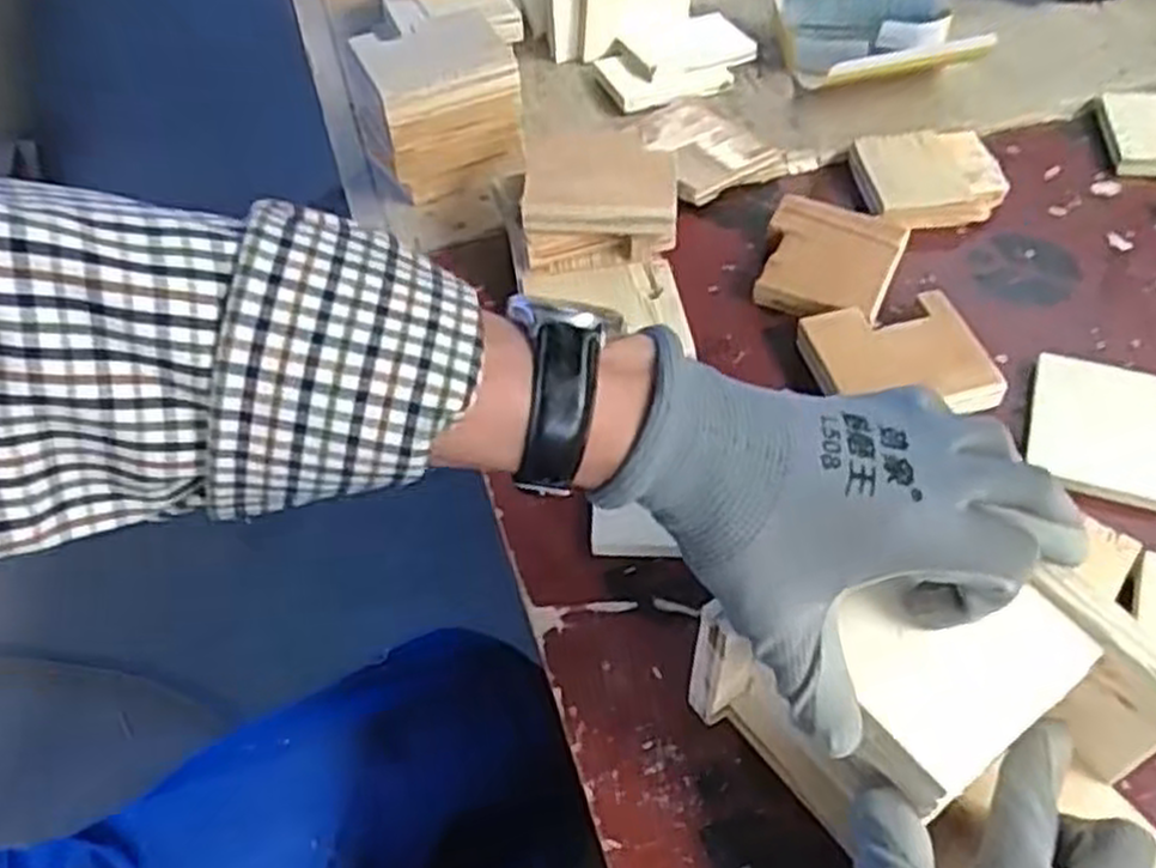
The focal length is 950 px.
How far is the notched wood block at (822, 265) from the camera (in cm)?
59.7
